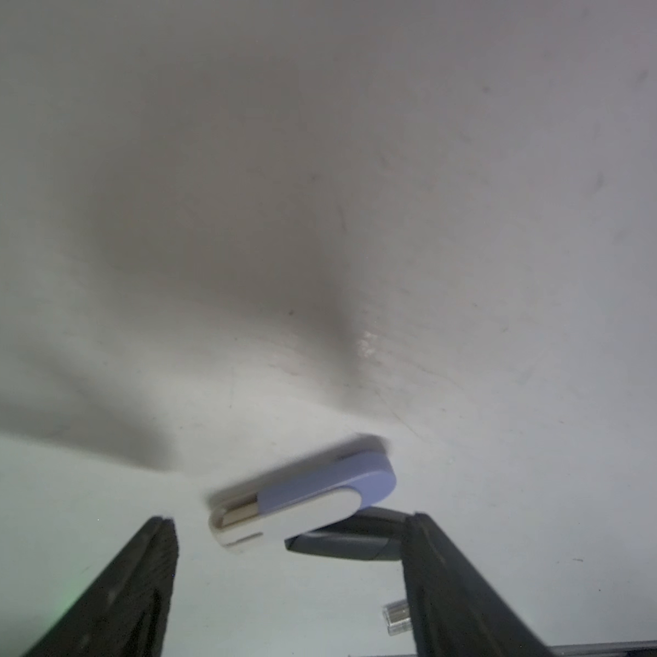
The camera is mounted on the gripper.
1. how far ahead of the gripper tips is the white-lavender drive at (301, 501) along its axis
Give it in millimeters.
15
